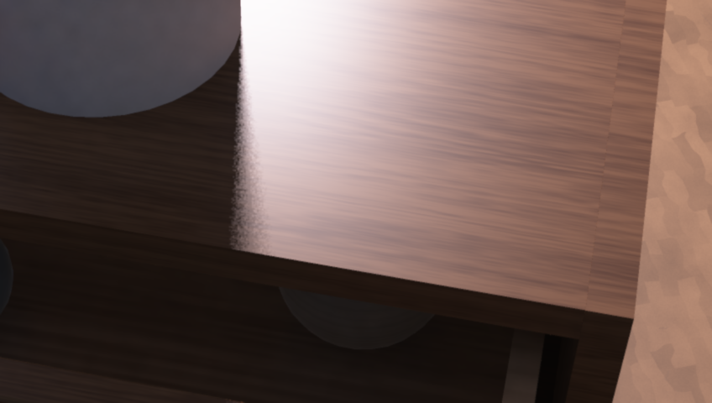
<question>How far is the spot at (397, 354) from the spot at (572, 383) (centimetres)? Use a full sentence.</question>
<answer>The distance separating the spot at (397, 354) and the spot at (572, 383) is roughly 12.4cm.</answer>
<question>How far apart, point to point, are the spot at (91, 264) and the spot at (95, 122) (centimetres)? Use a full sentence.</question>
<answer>From the spot at (91, 264) to the spot at (95, 122) it is 13.2cm.</answer>
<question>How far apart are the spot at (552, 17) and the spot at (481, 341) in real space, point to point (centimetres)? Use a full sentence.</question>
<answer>Between the spot at (552, 17) and the spot at (481, 341), the distance is 12.3cm.</answer>
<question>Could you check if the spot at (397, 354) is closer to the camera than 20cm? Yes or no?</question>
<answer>No.</answer>
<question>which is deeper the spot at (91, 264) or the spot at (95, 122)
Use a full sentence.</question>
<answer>For the spot at (91, 264) versus the spot at (95, 122), the deeper object is the spot at (91, 264).</answer>
